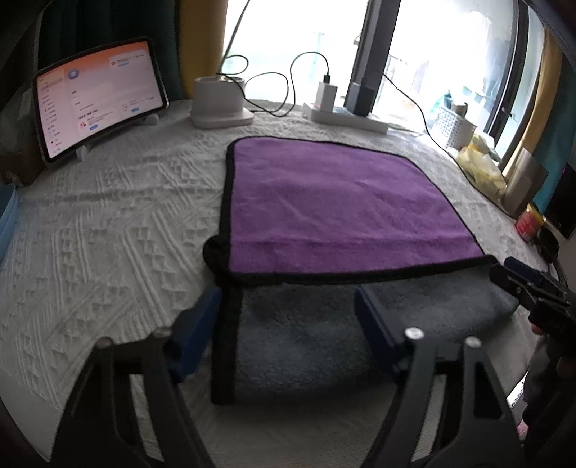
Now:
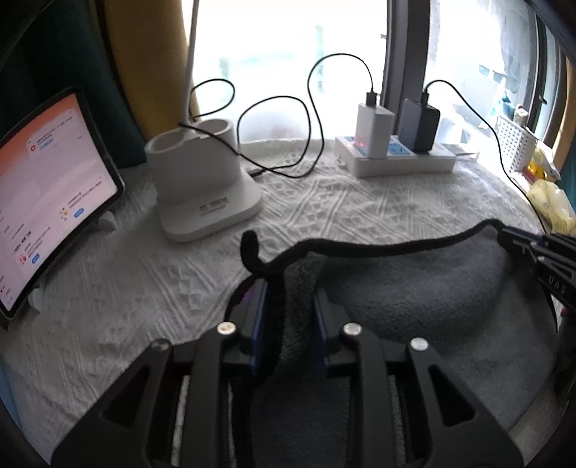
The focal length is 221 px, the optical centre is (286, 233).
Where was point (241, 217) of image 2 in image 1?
[241, 122]
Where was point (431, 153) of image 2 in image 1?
[367, 117]
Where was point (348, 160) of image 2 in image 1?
[308, 112]
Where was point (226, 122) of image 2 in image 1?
[241, 78]
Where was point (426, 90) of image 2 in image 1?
[365, 77]
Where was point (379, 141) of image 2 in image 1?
[327, 102]
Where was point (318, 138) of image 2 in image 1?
[293, 103]
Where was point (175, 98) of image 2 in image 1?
[210, 63]
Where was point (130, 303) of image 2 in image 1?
[170, 144]
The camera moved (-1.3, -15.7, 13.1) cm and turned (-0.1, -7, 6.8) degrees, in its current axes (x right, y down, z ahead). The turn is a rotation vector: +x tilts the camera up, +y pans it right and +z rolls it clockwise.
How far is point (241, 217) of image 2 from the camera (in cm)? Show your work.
In image 1: (241, 122)
Lens distortion: too large to triangulate
Depth ≈ 19.4 cm
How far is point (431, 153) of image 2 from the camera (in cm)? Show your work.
In image 1: (367, 117)
Lens distortion: too large to triangulate
Depth ≈ 24.7 cm
